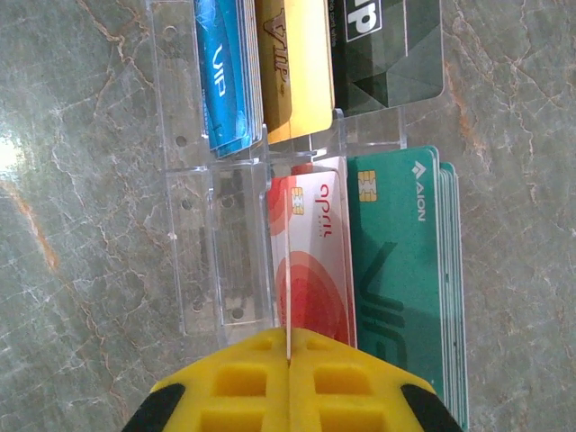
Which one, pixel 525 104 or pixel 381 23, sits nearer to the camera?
pixel 381 23

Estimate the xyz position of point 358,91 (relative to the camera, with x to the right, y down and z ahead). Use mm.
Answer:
(25, -45, 129)

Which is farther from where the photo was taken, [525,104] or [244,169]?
[525,104]

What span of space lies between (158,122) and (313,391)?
0.182 m

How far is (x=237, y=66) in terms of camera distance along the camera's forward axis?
13.9 cm

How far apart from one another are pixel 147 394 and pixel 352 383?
189 mm

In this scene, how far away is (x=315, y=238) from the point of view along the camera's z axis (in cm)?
13.6

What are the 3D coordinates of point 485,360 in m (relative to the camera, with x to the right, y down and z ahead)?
(0.135, 0.102, 0.242)

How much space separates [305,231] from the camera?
0.462ft

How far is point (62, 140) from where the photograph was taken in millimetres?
197

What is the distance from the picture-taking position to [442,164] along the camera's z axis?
0.106m

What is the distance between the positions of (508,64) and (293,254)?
200 millimetres

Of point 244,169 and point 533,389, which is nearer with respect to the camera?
point 244,169

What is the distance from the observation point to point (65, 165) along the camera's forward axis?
0.198 m

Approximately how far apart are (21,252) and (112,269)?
5.0cm

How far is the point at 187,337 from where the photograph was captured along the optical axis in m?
0.213

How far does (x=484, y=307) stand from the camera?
0.785 feet

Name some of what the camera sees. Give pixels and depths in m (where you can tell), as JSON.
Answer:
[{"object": "red-blotched card", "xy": [310, 262], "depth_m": 0.139}, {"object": "clear tray", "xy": [216, 252]}]
